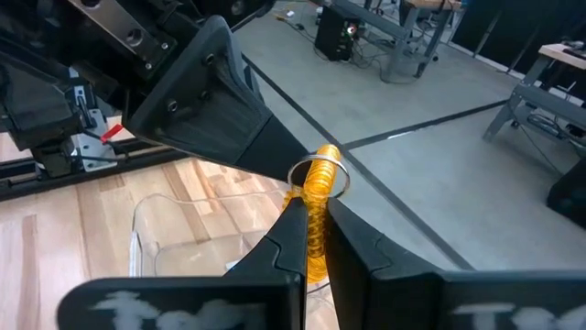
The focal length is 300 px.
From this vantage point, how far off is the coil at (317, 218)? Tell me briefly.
Measured from the camera, the coil at (317, 218) is 0.10 m away.
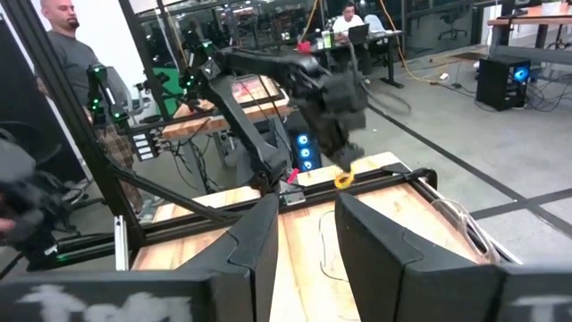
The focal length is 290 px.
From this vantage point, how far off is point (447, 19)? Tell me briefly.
Measured from the camera, point (447, 19) is 4.91 m away.
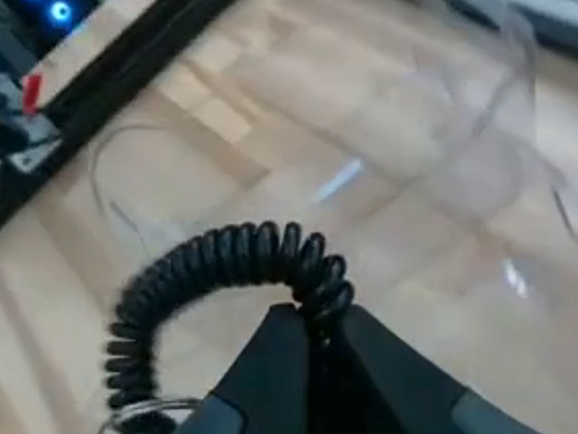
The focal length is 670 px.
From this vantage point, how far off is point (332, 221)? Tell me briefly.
Measured from the camera, point (332, 221) is 0.47 m away.
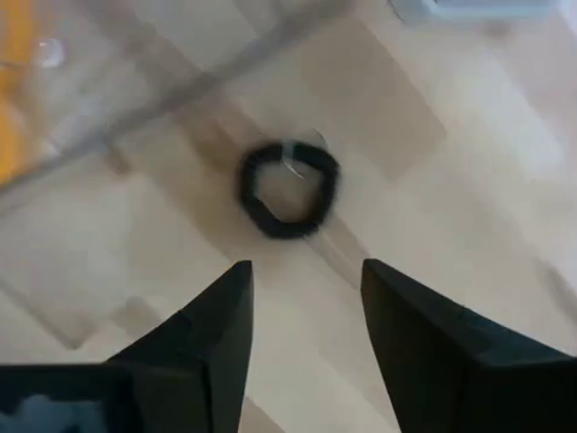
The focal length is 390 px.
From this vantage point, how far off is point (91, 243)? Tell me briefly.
Measured from the camera, point (91, 243) is 0.19 m away.
